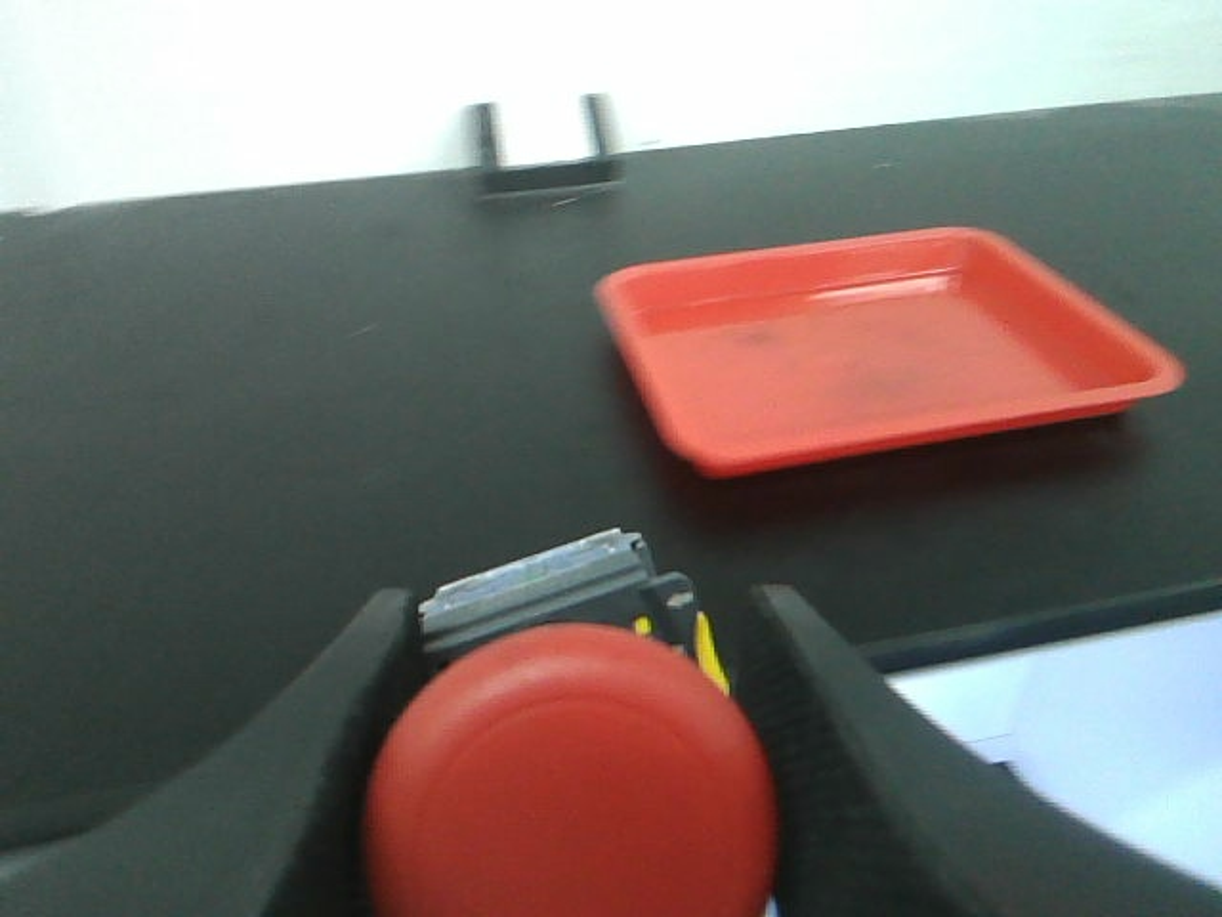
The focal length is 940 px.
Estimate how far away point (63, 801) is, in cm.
40.6
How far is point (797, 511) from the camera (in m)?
0.54
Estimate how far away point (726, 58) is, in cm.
103.9
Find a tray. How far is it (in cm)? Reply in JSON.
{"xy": [795, 354], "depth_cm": 68.1}
